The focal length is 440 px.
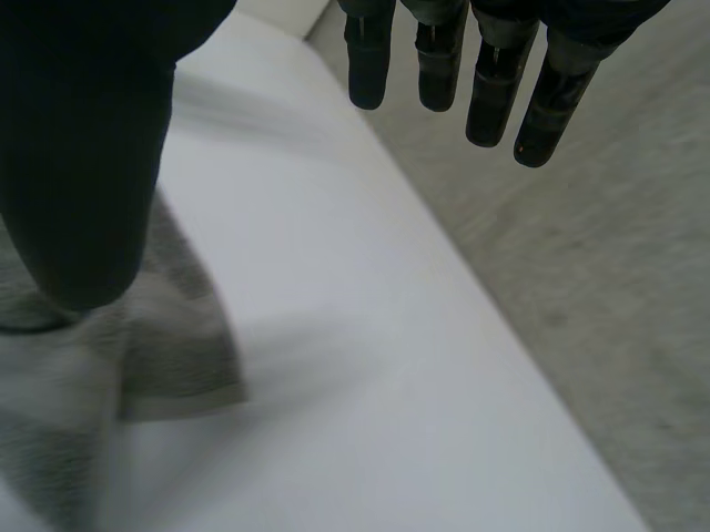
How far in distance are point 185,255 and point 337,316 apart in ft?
0.553

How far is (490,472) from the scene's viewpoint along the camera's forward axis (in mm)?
480

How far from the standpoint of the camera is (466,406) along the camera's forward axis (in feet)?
1.724

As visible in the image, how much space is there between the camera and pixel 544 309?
2.321 feet

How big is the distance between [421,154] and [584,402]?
50.6cm

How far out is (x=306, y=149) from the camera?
67.9cm

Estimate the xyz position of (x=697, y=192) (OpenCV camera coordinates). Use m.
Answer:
(0.460, -0.093, 0.575)

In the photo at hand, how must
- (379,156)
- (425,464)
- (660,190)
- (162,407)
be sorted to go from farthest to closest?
1. (379,156)
2. (660,190)
3. (425,464)
4. (162,407)

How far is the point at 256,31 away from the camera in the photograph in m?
0.826

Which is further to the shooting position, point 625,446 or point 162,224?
point 625,446

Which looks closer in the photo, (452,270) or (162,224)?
(162,224)

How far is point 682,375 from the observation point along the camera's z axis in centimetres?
59.7

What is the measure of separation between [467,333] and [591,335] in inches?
7.91

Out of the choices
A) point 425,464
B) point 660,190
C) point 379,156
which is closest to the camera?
point 425,464

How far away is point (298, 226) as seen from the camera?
21.04 inches

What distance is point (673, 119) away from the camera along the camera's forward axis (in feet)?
1.920

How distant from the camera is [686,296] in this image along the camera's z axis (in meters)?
0.590

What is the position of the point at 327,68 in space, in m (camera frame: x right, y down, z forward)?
(-0.050, -0.419, 0.939)

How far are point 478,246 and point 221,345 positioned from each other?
1.746 ft

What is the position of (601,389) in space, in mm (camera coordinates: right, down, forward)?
(383, 194, 662)

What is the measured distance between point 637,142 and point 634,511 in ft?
1.762

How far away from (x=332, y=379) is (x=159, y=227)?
0.705 ft

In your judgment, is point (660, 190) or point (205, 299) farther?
point (660, 190)
